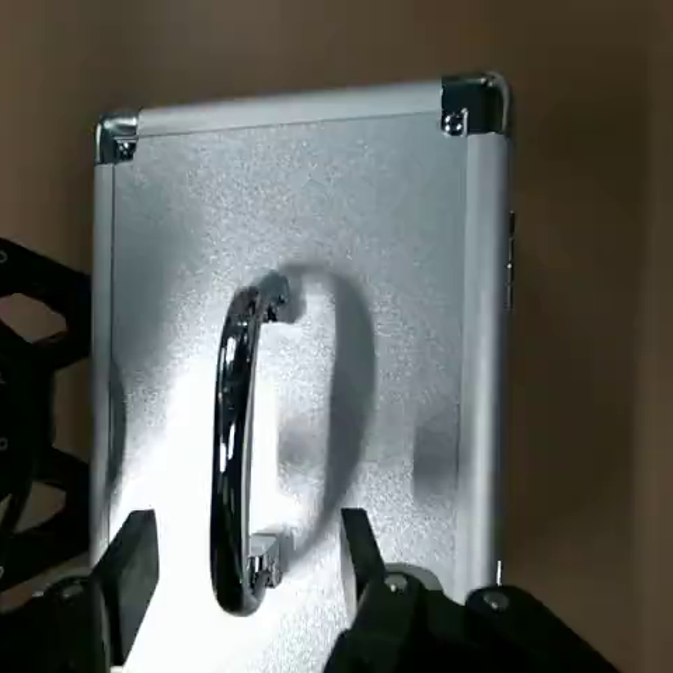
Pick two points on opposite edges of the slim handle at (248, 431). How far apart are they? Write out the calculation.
Real size ≈ 9.6 cm
Edges: (244, 615), (252, 287)
Apparent size = sqrt((252 - 244)^2 + (615 - 287)^2) = 328 px
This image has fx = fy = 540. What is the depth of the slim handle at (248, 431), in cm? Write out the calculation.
Distance from the camera = focal length * real size / apparent size = 540 * 9.6 / 328 = 15.8 cm
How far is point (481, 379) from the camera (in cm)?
17.2
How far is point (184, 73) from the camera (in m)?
0.37
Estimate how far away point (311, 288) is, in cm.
18.7
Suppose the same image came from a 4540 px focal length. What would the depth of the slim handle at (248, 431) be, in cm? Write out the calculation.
Distance from the camera = focal length * real size / apparent size = 4540 * 9.6 / 328 = 132.9 cm
